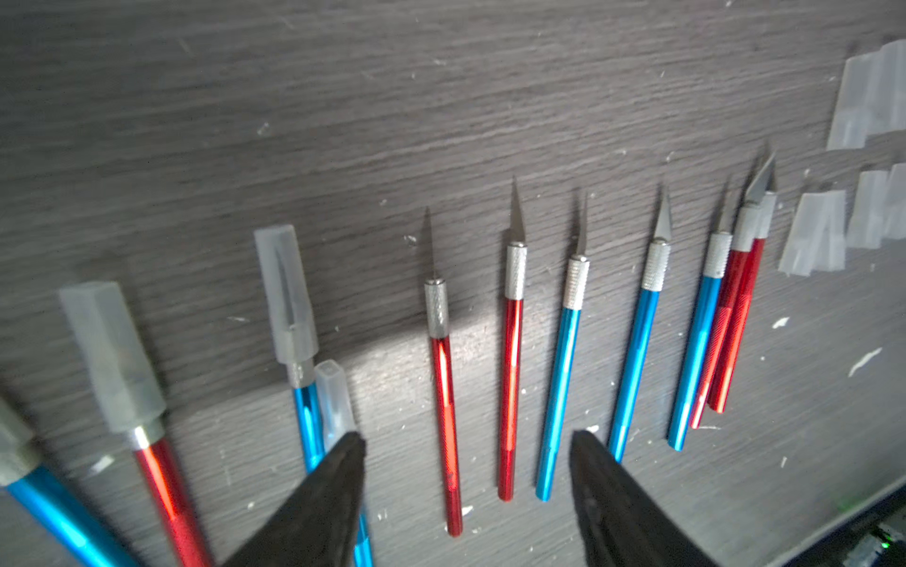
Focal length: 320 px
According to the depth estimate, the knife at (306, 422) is 10.9 cm from the camera.
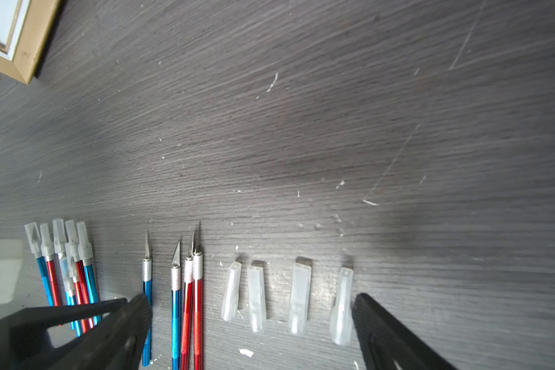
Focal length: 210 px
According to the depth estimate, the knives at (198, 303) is 18.3 cm from the camera.
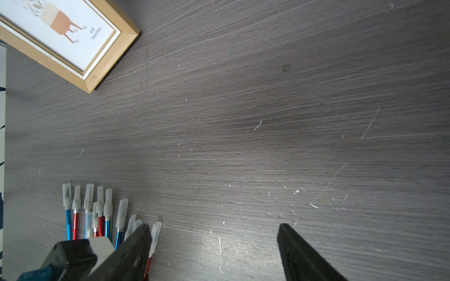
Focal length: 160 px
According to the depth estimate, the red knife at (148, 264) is 7.5 cm from the camera.
